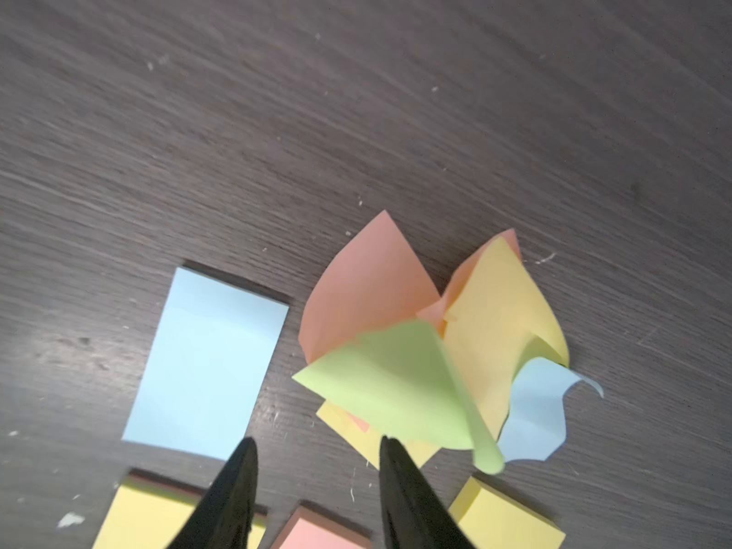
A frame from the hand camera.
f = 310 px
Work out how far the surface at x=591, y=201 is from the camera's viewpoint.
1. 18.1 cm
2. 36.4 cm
1. 18.1 cm
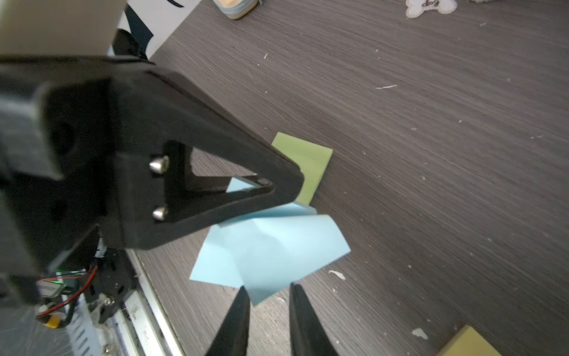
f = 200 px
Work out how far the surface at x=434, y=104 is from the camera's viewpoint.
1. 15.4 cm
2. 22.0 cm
2. 22.0 cm
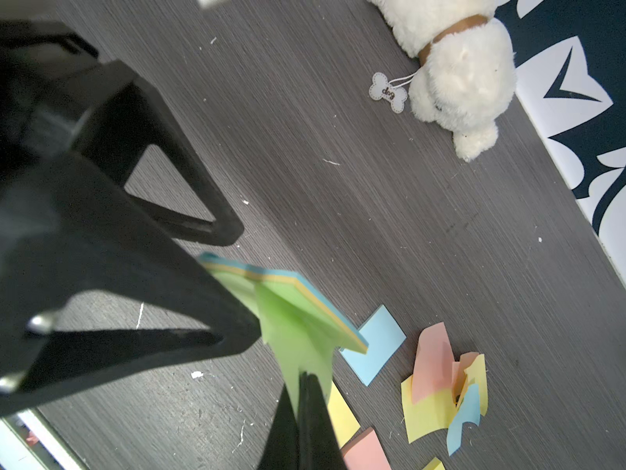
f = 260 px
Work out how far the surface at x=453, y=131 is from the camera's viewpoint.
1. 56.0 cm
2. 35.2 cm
2. 35.2 cm
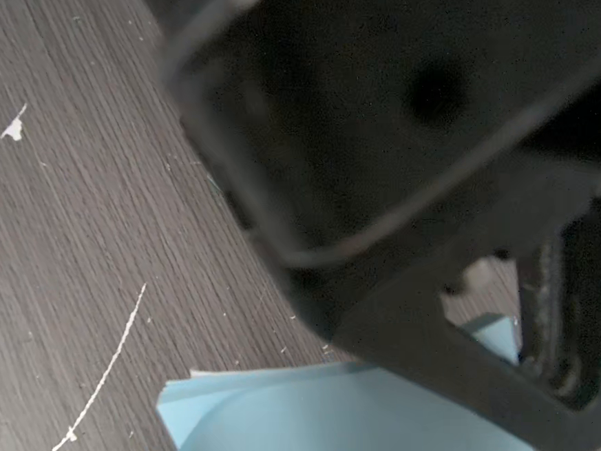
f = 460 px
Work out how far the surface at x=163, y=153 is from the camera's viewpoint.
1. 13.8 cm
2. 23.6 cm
2. 23.6 cm
